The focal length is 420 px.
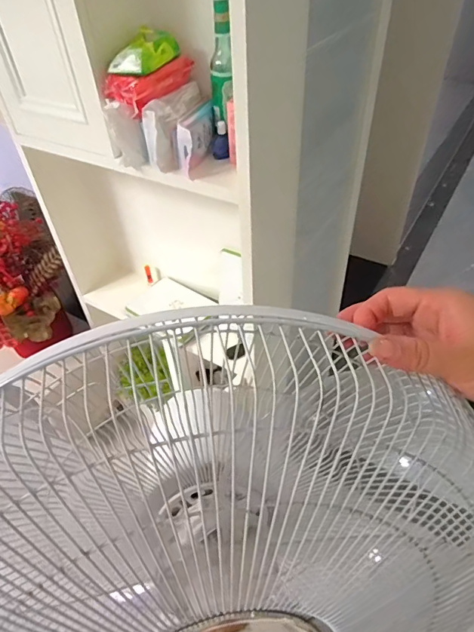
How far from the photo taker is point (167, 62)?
2.170ft

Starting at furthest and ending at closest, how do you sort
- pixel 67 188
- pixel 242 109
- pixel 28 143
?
pixel 67 188 > pixel 28 143 > pixel 242 109

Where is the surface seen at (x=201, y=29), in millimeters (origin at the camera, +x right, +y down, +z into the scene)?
(-60, -477, 698)

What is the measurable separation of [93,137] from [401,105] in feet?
5.144

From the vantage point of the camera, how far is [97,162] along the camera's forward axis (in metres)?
0.778

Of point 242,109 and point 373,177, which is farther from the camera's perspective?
point 373,177

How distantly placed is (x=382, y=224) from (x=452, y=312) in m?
1.970

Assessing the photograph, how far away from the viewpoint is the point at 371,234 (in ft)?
6.875

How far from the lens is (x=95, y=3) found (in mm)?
618

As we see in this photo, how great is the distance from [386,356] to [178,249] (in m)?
0.933

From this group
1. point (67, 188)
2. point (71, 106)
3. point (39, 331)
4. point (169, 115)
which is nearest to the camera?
point (169, 115)

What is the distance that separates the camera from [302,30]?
1.995 feet

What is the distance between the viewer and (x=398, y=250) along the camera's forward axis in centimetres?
212.2

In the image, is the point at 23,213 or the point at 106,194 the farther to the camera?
the point at 23,213

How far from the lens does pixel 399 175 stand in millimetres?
1957

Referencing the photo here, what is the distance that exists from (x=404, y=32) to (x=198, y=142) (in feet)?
4.836

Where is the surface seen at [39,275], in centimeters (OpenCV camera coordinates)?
(-54.5, -11.2, 115.8)

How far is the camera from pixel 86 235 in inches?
43.10

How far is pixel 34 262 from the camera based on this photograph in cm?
114.4

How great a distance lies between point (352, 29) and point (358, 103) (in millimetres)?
150

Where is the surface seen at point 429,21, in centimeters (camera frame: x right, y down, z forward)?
(73.3, -112.5, 160.1)

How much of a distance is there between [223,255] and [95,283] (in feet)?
1.375

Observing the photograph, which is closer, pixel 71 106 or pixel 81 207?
pixel 71 106
